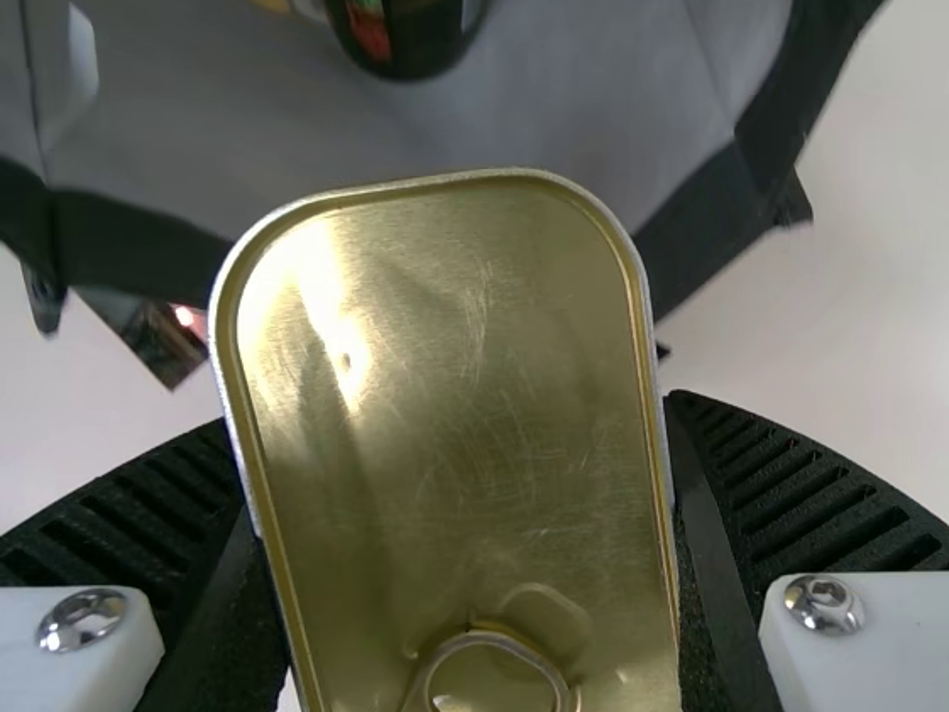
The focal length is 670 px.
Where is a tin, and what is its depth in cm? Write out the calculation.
Pixel: (457, 452)
Opposite edges: (251, 510), (666, 460)
Apparent span = √((666 - 251)² + (510 - 460)²) = 418 px
Physical span ≈ 5.4 cm
Distance = focal length × physical span / apparent span = 670 × 5.4 / 418 = 8.7 cm
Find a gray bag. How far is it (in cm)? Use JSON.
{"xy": [592, 104], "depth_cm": 28.4}
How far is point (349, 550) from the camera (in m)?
0.087
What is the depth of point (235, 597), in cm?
7.4
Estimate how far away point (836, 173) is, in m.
0.303
